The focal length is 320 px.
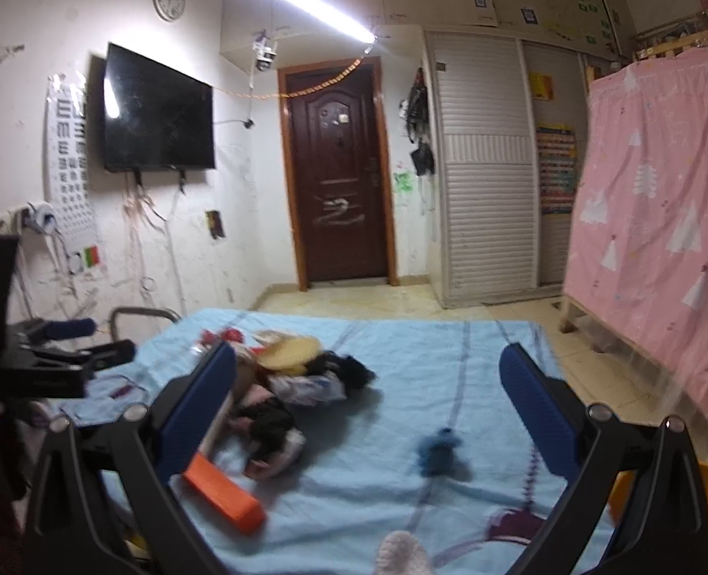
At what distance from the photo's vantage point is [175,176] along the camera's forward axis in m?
1.43

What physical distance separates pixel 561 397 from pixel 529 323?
14.87 inches

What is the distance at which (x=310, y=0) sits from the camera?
103.3 centimetres

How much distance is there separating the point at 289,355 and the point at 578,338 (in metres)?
1.89

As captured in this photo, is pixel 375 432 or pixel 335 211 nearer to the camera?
pixel 375 432

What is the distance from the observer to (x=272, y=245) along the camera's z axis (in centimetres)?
280.5

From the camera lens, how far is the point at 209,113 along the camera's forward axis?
159.2cm

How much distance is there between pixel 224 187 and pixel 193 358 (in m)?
1.94

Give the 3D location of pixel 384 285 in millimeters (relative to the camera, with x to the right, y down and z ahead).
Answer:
(272, -16, 2867)

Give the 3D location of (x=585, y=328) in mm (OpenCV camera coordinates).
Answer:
(1345, 275, 1489)

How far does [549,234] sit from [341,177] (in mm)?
1808

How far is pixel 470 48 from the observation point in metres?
1.62

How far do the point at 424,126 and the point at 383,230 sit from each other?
3.478ft

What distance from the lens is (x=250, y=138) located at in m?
2.45

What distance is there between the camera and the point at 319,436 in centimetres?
26.0

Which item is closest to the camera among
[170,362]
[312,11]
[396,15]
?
[170,362]

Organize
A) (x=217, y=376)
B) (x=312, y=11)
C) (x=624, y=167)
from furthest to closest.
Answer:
1. (x=312, y=11)
2. (x=624, y=167)
3. (x=217, y=376)

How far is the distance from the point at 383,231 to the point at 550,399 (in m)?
2.78

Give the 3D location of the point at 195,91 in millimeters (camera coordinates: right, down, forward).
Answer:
(-930, -1092, 1388)

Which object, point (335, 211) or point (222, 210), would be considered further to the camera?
point (335, 211)

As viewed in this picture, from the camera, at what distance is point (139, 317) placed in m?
1.16

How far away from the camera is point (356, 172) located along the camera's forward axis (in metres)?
2.65
